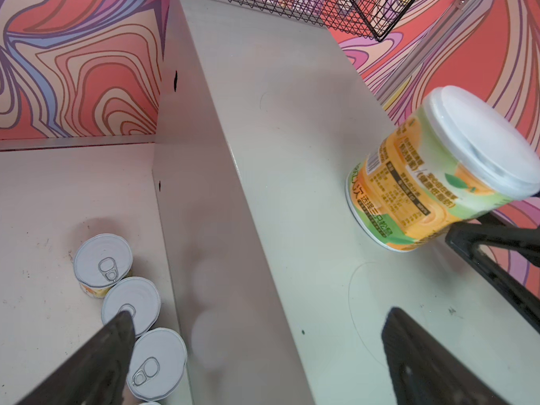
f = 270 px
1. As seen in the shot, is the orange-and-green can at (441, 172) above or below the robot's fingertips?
above
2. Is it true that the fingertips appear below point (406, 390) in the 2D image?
no
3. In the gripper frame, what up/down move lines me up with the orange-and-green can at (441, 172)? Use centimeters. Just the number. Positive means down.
-2.1
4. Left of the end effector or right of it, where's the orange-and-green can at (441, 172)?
right
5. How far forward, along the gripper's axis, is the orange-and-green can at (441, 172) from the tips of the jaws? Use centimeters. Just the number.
7.4
